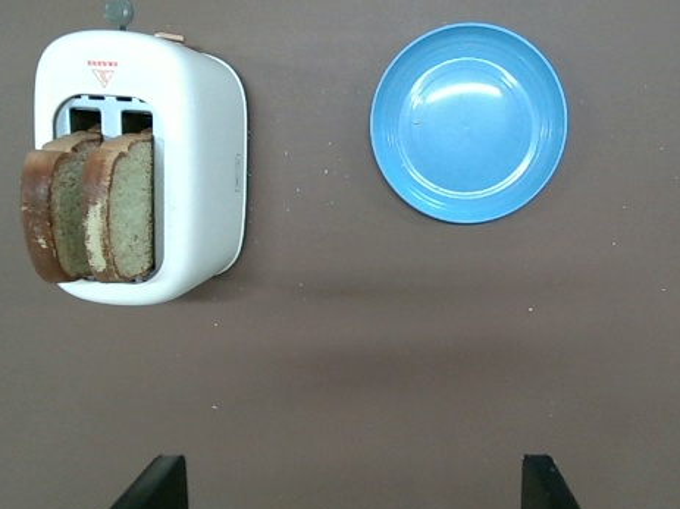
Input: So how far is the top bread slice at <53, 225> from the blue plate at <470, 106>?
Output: ~395mm
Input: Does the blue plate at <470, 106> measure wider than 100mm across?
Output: yep
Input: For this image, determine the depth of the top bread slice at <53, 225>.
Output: 391mm, roughly.
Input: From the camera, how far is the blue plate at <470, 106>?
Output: Estimated at 588mm.
